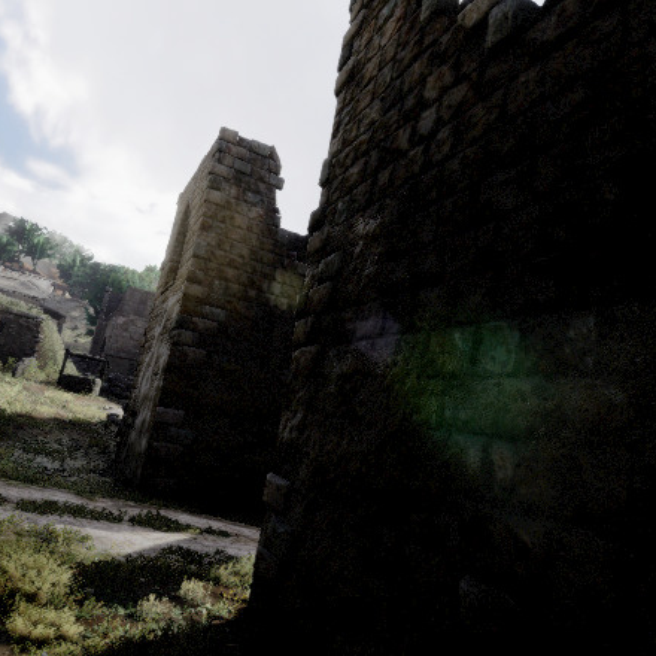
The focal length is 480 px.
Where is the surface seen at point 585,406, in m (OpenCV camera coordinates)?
(1.46, 0.44, 2.72)

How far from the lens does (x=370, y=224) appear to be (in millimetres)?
5501

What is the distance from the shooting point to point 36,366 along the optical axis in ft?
79.3

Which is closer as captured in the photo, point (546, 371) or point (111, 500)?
point (546, 371)

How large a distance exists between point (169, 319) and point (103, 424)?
891 cm

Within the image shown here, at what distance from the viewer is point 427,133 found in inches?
192

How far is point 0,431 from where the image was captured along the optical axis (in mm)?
14835

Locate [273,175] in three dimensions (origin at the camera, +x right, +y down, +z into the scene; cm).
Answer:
(-168, -476, 1462)

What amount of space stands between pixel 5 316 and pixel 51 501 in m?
21.2

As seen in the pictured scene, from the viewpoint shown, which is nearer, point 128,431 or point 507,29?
point 507,29

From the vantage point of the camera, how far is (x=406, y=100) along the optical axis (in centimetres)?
545

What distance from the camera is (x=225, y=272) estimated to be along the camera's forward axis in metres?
13.6

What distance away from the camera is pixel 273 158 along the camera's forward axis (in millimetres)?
14736

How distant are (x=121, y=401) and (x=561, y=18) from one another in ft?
89.9

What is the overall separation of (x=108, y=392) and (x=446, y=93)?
27.0m

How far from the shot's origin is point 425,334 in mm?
4132

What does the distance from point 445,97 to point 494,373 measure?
2.97 metres

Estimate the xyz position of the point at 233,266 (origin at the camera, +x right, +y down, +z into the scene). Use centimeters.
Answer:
(-274, -182, 1377)

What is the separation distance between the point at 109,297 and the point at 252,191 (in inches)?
1806

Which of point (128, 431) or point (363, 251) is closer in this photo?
point (363, 251)

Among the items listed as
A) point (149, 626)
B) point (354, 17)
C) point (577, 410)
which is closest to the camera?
point (577, 410)

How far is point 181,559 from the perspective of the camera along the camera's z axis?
7.28 m

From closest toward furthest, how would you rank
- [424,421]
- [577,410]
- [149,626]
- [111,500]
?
[577,410], [424,421], [149,626], [111,500]
